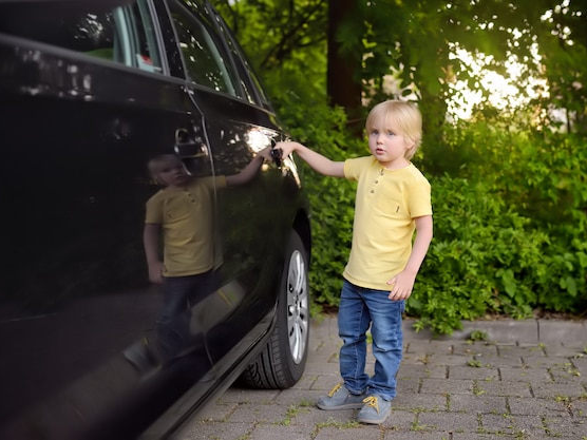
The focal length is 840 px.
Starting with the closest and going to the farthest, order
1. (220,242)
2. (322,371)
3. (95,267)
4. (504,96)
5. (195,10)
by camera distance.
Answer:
(95,267) < (220,242) < (195,10) < (322,371) < (504,96)

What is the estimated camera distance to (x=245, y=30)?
947 cm

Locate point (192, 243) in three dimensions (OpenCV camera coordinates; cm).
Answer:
(-28, 6, 233)

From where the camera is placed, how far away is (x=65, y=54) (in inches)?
70.0

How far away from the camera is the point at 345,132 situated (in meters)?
6.57

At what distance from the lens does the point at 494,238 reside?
18.9 ft

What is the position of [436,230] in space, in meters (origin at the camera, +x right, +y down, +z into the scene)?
(0.97, 0.07, 5.71)

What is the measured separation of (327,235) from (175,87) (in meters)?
3.33

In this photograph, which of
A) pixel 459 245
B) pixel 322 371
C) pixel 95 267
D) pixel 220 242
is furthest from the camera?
pixel 459 245

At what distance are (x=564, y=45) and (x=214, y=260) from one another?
492 cm

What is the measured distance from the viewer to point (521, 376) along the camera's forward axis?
14.7ft

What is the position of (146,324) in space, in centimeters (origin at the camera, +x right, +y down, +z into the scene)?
(-35, 25, 203)

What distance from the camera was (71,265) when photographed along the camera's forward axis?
1664mm

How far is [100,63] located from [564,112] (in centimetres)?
525

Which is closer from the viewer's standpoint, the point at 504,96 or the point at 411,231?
the point at 411,231

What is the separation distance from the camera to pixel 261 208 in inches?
128

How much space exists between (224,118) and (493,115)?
4.12 m

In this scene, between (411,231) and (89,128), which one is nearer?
(89,128)

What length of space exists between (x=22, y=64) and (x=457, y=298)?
170 inches

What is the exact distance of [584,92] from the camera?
624 cm

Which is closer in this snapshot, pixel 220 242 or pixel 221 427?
pixel 220 242

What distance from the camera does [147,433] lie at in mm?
2008

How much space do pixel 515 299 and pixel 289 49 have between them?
4.43 m
